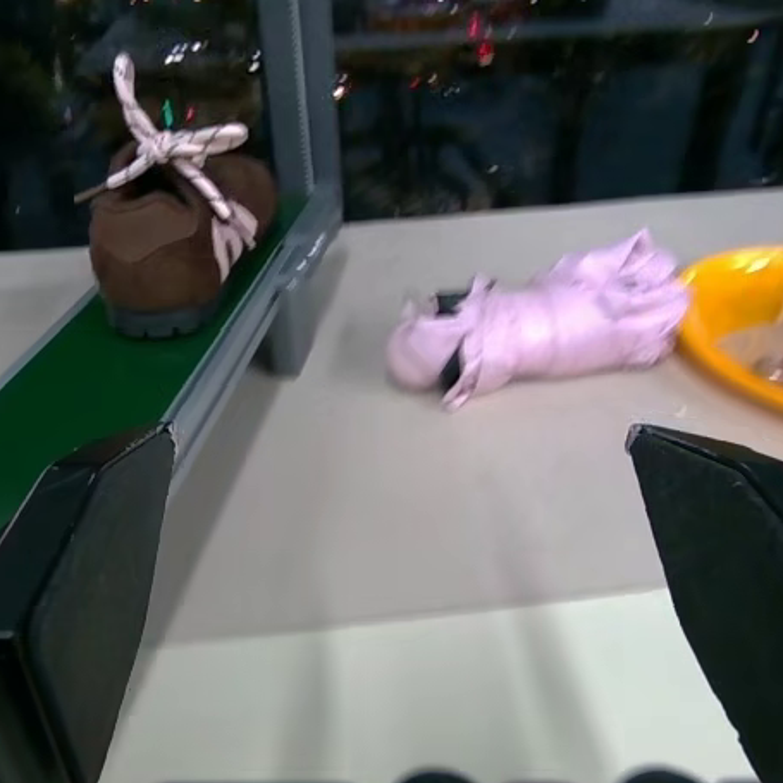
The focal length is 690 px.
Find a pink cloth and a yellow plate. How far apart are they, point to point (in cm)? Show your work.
Pink cloth: at (608, 308), depth ≈ 35.8 cm
Yellow plate: at (740, 284), depth ≈ 42.1 cm
Difference in the image plane ≈ 10.9 cm
Depth difference = 42.1 - 35.8 = 6.3 cm
Straight-line distance = √(difference in the image plane² + depth difference²) = √(10.9² + 6.3²) = 12.6 cm
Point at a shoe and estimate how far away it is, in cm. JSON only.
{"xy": [183, 207], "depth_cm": 30.0}
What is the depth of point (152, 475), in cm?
9.3
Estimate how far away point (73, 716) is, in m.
0.065
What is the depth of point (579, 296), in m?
0.361
